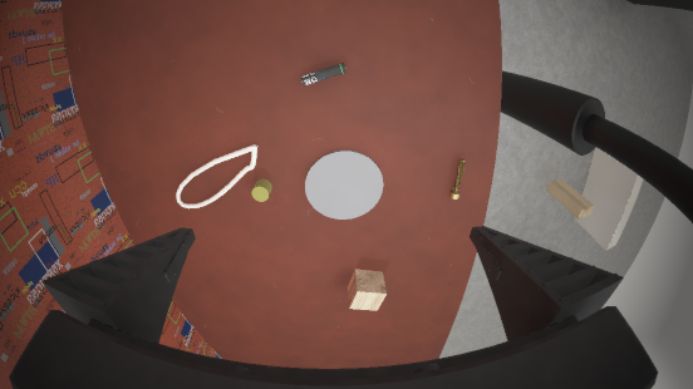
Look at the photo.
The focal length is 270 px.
offset from gripper axis to the cube (inches; count right and down as positive)	[2, 9]
depth at the cap at (261, 190) (inches)	11
the cap at (261, 190) offset left or right of the jaws (inches; positive means right)	-3
the bolt lateral side relative to the gripper	right
L/R offset from the fingertips to the point at (147, 185) (inches; positive means right)	-10
the point at (84, 21) L-R distance from jaws (inches; count right as positive)	-13
fingertip-to-coaster at (344, 185) distance (inches)	8
remaining stroke from the fingertips to the battery (inches)	7
